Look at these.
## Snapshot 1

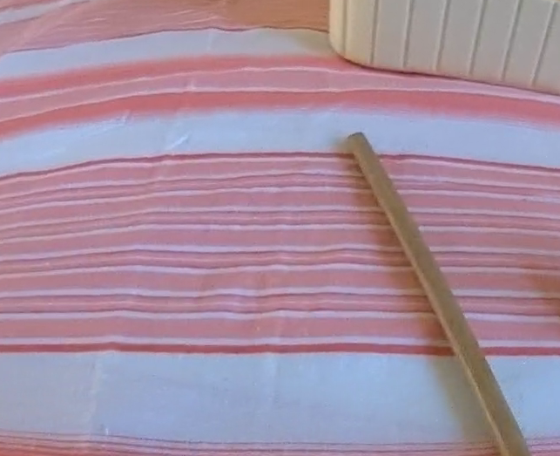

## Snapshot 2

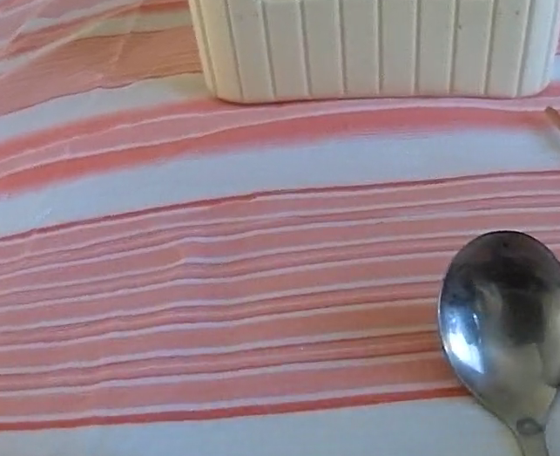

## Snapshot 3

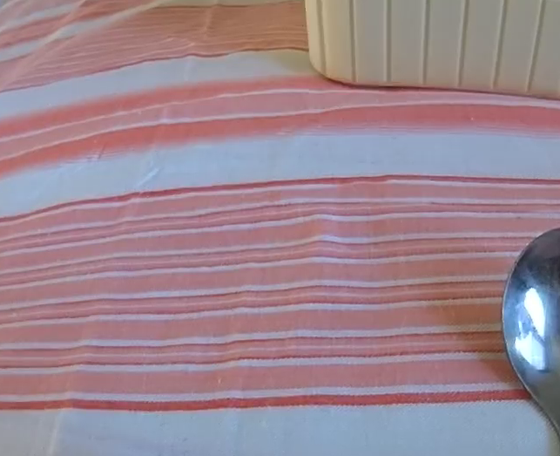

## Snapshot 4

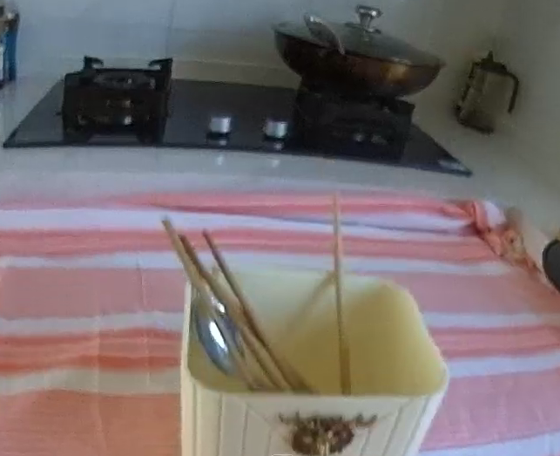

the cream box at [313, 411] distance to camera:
0.283 m.
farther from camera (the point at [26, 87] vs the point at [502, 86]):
The point at [502, 86].
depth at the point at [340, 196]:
0.720 m.
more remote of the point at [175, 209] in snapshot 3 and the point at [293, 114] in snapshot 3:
The point at [293, 114] in snapshot 3.
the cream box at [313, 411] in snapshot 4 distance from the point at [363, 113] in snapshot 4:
0.745 m.
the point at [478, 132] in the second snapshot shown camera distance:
0.195 m.
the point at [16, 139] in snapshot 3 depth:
0.238 m.
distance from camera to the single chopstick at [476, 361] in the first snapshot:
0.129 m.
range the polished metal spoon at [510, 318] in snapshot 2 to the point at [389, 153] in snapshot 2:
0.091 m.
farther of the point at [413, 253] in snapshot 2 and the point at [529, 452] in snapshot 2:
The point at [413, 253] in snapshot 2.
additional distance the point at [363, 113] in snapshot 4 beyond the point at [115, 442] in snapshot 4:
0.577 m.
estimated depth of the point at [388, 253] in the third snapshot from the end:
0.155 m.
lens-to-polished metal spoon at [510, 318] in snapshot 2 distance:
0.114 m.
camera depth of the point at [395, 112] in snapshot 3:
0.202 m.
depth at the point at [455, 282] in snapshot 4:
0.654 m.
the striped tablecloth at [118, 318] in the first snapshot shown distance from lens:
0.148 m.
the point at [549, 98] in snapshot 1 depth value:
0.215 m.
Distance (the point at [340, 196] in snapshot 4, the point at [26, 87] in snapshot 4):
0.714 m.
